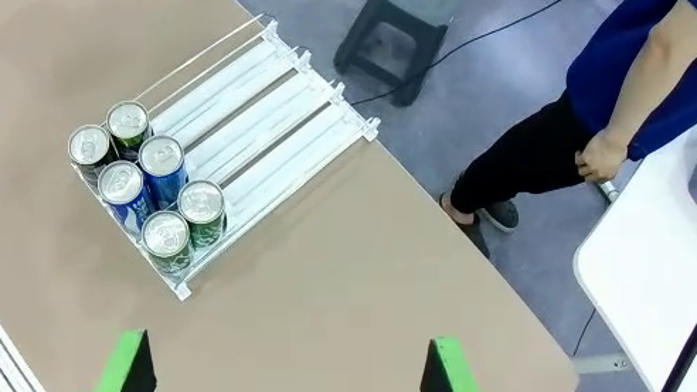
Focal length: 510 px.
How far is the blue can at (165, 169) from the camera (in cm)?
57.4
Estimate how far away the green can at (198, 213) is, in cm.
56.2
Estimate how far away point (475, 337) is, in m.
0.678
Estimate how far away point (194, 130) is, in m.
0.726
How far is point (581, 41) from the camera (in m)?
2.093
